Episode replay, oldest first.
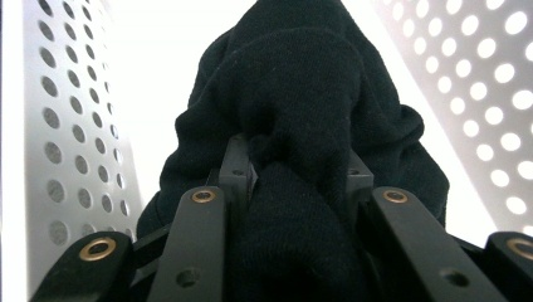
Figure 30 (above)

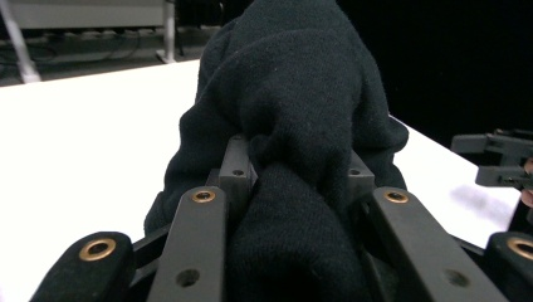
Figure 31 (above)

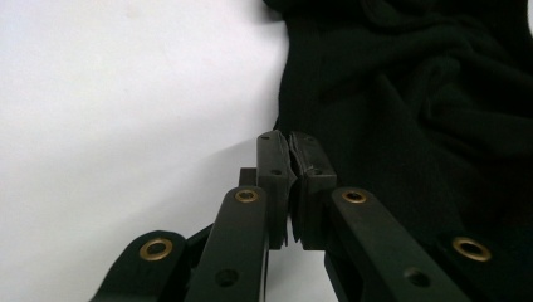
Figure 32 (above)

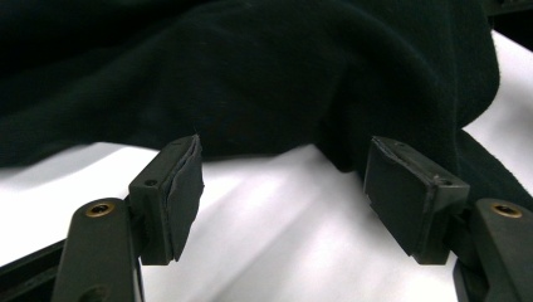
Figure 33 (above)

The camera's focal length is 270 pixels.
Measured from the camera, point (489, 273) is 5.4 centimetres away.
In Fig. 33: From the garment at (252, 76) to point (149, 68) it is 5.8 centimetres.
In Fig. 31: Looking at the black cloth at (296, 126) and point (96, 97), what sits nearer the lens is the black cloth at (296, 126).
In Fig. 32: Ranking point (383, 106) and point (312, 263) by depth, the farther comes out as point (383, 106).
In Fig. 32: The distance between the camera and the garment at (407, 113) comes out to 13.2 centimetres.
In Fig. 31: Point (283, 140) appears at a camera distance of 7.5 centimetres.
